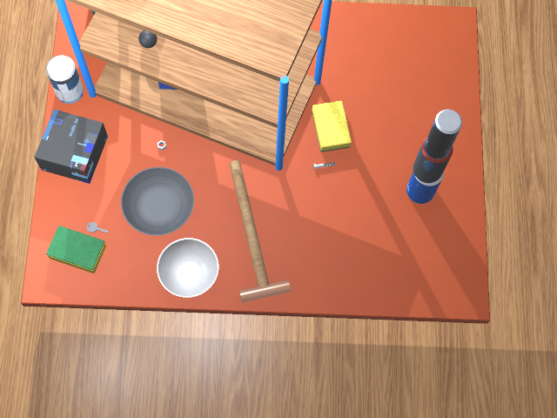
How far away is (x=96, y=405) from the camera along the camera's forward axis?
8.864 feet

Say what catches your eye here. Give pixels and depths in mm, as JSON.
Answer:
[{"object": "ball", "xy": [147, 39], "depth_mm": 2032}, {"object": "sponge", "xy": [331, 126], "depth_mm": 2230}]

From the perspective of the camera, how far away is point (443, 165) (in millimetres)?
1995

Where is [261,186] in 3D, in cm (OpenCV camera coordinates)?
(-3.9, -5.1, 220.7)

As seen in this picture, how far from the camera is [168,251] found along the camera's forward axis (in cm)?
211.2

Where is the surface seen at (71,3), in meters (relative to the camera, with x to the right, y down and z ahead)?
(-0.511, -0.507, 2.359)

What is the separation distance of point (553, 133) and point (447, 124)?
1288 millimetres

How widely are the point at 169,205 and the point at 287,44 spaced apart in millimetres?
533

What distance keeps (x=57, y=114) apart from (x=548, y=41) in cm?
172.5

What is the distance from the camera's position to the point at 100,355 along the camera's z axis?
2750 millimetres

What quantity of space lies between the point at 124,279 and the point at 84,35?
0.541 metres

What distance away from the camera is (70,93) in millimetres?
2220

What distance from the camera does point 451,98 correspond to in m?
2.295

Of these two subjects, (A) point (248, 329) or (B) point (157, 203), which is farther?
(A) point (248, 329)

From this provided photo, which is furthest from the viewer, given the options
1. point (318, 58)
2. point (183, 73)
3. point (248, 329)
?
point (248, 329)

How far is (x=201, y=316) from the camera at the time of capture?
2.795m

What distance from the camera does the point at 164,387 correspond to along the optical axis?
107.22 inches

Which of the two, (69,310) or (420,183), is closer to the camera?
(420,183)
